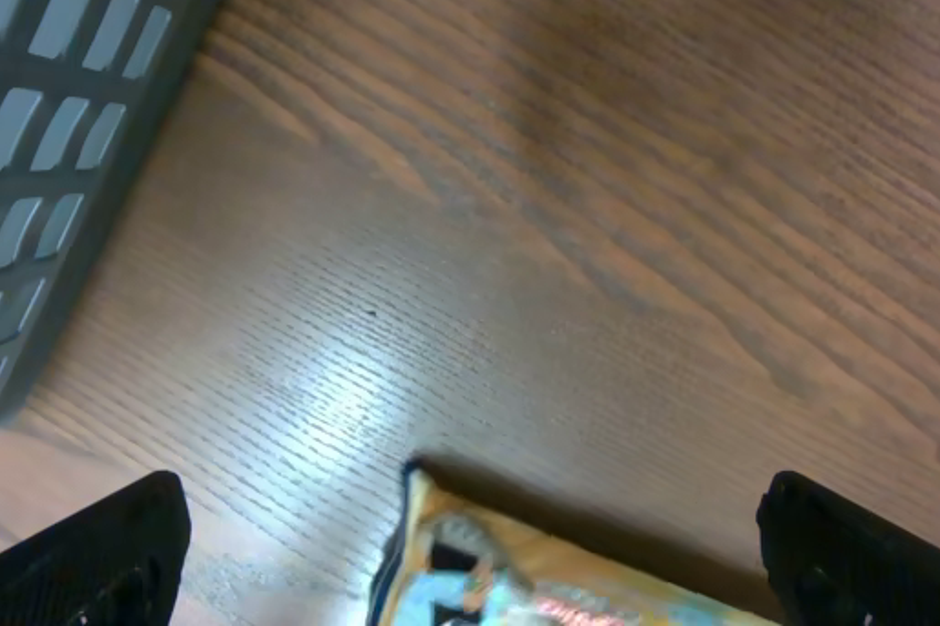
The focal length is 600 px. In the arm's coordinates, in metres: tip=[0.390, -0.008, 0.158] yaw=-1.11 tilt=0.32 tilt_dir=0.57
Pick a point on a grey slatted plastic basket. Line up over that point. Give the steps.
Grey slatted plastic basket: at (35, 57)
Going straight down, the gripper lands at: (479, 323)
Error right in the picture ≈ -0.117 m
Error up in the picture ≈ 0.087 m
Picture right, in the arm's axes = (cos(yaw), sin(yaw)) = (cos(-1.11), sin(-1.11)) = (0.445, -0.896)
Picture up, in the arm's axes = (-sin(yaw), cos(yaw)) = (0.896, 0.445)
Move = error right · picture right + error up · picture up = -0.117 · (0.445, -0.896) + 0.087 · (0.896, 0.445) = (0.026, 0.144) m
New position = tip + move = (0.390, -0.008) + (0.026, 0.144) = (0.416, 0.136) m
Distance to move = √(0.026² + 0.144²) = 0.146 m
Lined up before the move (within 0.02 m)? 0.146 ≥ 0.02, so no
